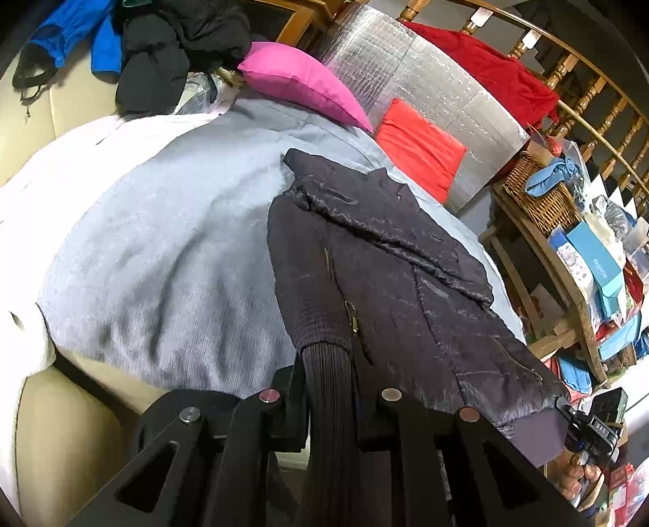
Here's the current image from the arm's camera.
farther from camera (the light grey-blue blanket @ column 168, row 244 vs the silver foil panel @ column 410, row 77): The silver foil panel.
the dark navy quilted jacket @ column 394, row 260 camera depth: 362mm.
the spot at pixel column 164, row 139 depth: 320mm.
the pink cushion @ column 302, row 81 to the dark navy quilted jacket @ column 394, row 260 straight line: 427mm.
camera-to-pink cushion @ column 302, row 81 distance: 447mm.
the orange-red cushion @ column 419, row 148 minus the spot at pixel column 328, row 96 depth: 361mm.
the spot at pixel column 171, row 148 distance to camera: 310mm.
